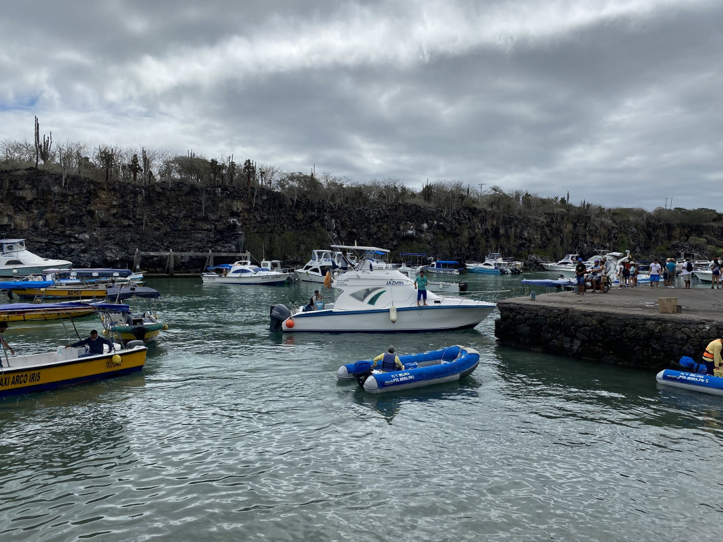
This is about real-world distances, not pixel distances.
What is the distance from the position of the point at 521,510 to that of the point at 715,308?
14.3 m

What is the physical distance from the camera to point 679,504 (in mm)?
7340

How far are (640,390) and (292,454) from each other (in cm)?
966

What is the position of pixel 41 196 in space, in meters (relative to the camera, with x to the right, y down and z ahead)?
(-39.92, -9.26, 60.50)

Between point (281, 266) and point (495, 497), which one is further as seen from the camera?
point (281, 266)

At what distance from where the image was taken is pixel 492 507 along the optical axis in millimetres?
7207

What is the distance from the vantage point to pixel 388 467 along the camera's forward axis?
841 cm

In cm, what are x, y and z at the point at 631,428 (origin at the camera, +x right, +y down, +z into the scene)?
(568, 332, 1019)

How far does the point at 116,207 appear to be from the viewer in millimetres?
65000

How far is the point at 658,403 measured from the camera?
468 inches

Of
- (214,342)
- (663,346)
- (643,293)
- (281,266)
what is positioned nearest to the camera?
(663,346)

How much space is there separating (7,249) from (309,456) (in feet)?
168

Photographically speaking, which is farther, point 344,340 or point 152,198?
point 152,198

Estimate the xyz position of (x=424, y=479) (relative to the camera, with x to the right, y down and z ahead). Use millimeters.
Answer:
(1038, 3453, 8016)

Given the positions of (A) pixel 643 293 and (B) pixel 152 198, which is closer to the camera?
(A) pixel 643 293

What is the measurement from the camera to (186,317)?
86.0ft

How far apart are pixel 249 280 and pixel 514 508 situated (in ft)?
138

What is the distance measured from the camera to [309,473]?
8.15 m

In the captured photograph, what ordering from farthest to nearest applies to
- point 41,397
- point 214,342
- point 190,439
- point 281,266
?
1. point 281,266
2. point 214,342
3. point 41,397
4. point 190,439

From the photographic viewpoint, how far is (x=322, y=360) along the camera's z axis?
1639cm

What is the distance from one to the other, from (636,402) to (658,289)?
16935 mm

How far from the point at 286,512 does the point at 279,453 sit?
6.28ft

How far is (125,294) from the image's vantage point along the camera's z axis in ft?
69.8
